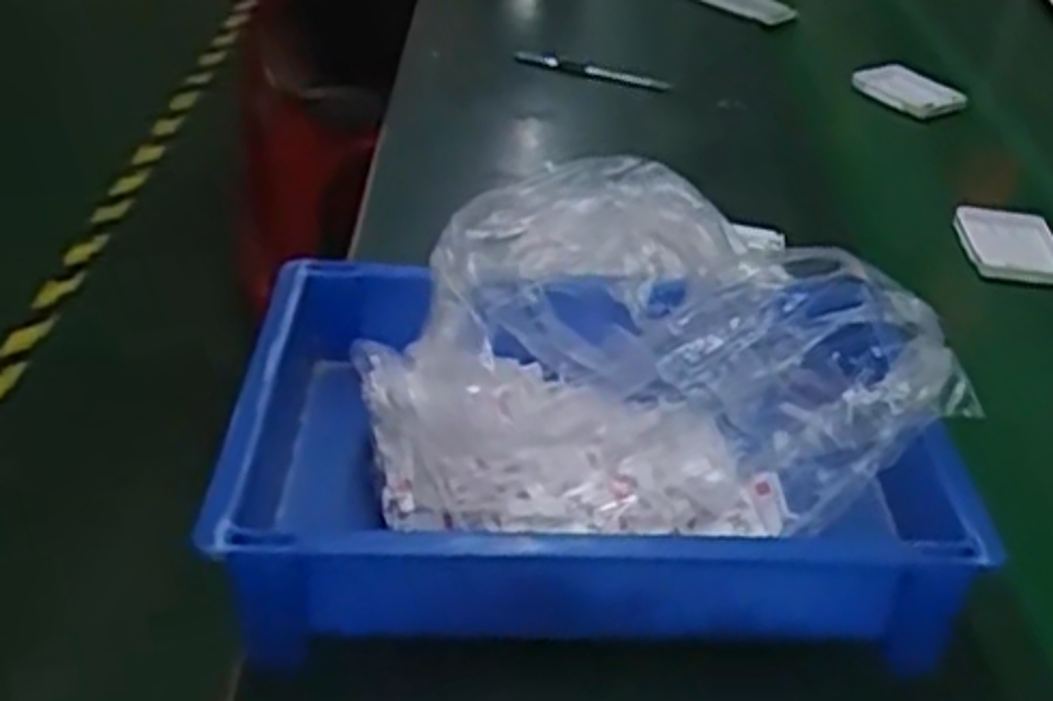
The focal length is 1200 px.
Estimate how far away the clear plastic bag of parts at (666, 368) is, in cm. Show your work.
Edges: (352, 360), (959, 364)
Real size ≈ 26.4 cm
Size in pixels = sqrt((959 - 352)^2 + (364 - 360)^2) = 607 px
Depth = focal length * real size / size in pixels = 1200 * 26.4 / 607 = 52.2 cm
